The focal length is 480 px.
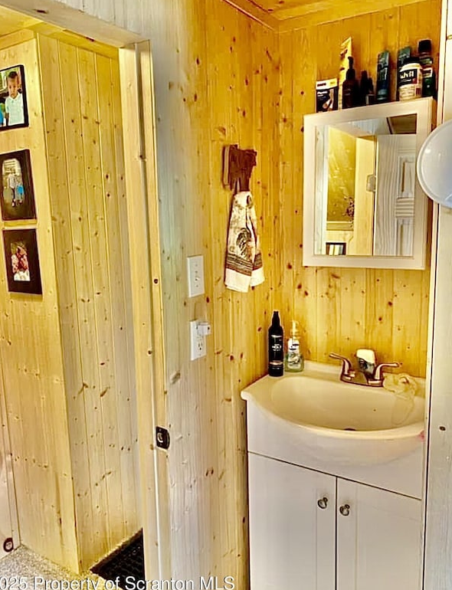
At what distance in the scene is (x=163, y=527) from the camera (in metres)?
1.49

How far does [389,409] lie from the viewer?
176 centimetres

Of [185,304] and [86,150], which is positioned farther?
[86,150]

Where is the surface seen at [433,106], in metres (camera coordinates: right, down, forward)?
(0.68, -0.62, 1.57)

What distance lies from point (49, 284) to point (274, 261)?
37.1 inches

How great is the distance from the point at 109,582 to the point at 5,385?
1.01 metres

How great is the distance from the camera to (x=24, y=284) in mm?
2048

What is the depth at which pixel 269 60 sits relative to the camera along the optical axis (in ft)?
6.15

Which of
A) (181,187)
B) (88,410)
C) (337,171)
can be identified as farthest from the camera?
(88,410)

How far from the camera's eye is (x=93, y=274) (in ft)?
6.87

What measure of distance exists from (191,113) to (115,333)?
3.73 feet

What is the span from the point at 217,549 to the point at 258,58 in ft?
6.00

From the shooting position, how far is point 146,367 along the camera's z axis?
4.73 ft

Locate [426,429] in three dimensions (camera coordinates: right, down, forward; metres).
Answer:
(0.43, 0.29, 1.03)

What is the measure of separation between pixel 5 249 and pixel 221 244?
105 cm

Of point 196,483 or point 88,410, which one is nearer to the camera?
point 196,483

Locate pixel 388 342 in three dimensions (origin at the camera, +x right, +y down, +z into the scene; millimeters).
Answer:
(636, 184, 1869)

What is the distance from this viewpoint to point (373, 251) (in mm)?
1738

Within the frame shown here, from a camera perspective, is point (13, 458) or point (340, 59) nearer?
point (340, 59)

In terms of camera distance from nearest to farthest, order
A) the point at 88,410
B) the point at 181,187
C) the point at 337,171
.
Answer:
the point at 181,187 → the point at 337,171 → the point at 88,410

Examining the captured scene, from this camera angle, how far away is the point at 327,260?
1827 mm

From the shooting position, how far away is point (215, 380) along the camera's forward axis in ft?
5.48

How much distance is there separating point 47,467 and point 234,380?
1028 mm
